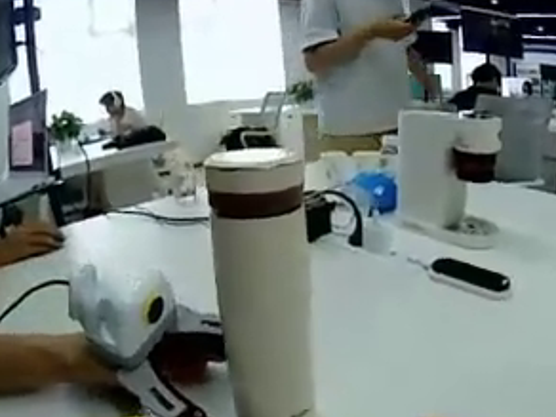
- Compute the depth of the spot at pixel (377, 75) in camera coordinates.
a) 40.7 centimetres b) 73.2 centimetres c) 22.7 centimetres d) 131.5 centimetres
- d)
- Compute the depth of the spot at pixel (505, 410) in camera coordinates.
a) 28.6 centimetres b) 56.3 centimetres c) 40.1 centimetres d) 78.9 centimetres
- a)
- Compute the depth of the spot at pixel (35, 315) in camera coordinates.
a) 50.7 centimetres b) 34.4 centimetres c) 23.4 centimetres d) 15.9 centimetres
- a)
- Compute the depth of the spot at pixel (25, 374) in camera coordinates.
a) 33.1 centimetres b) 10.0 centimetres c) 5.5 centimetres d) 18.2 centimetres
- a)
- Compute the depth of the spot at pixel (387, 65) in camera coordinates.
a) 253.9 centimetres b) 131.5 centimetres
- b)
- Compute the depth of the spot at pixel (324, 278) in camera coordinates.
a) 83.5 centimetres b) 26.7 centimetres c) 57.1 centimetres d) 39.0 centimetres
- c)
